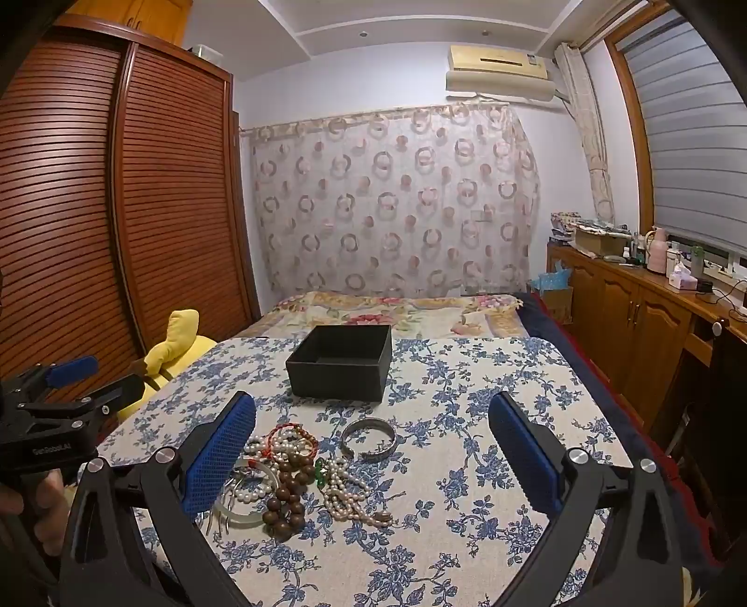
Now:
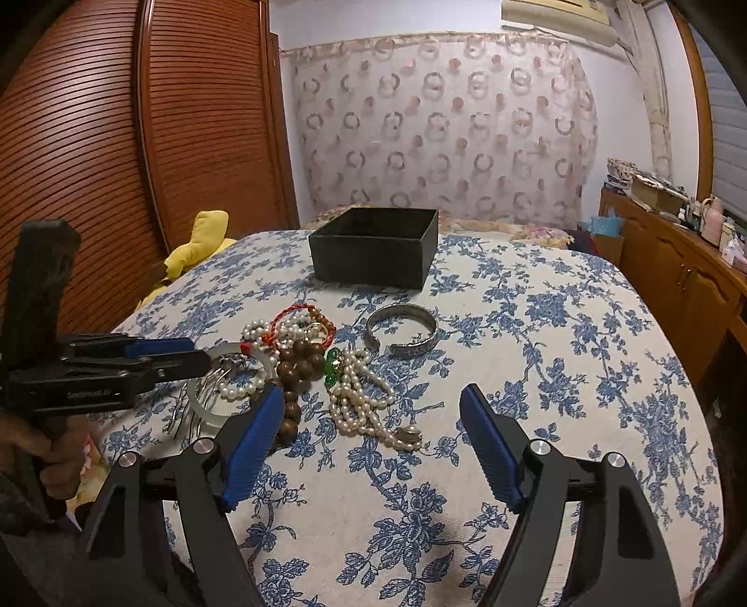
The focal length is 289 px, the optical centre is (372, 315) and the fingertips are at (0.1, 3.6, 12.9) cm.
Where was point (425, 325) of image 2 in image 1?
[386, 433]
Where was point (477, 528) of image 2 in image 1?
[438, 569]
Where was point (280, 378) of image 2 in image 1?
[284, 485]
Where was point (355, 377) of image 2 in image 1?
[339, 481]
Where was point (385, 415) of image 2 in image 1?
[365, 505]
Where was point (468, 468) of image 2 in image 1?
[428, 532]
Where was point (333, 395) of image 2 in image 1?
[325, 494]
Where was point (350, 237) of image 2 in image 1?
[320, 364]
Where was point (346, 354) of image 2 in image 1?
[330, 463]
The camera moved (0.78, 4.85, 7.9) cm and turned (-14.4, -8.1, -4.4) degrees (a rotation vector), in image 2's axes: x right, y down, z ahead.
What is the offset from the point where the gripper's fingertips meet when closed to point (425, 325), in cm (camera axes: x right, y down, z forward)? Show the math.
Same point in image 1: (386, 433)
Lens distortion: too large to triangulate
Depth ≈ 25.4 cm
Right of the camera = (x − centre x) × depth / focal length = (425 − 372) × 25.4 / 289 = 4.7 cm
Down from the camera = (y − centre y) × depth / focal length = (325 − 315) × 25.4 / 289 = 0.9 cm
From the fingertips = (right, down, depth) − fingertips = (4.7, 0.9, 25.4) − (0.1, 3.6, 12.9) = (4.6, -2.7, 12.5) cm
Between the fingers? no
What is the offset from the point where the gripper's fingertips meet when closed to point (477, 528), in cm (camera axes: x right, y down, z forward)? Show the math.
Same point in image 1: (438, 569)
Lens distortion: too large to triangulate
Depth ≈ 10.9 cm
Right of the camera ≈ 5.3 cm
Down from the camera ≈ 10.9 cm
From the fingertips = (right, down, depth) − fingertips = (5.3, 10.9, 10.9) − (0.1, 3.6, 12.9) = (5.2, 7.3, -2.0) cm
Between the fingers? no
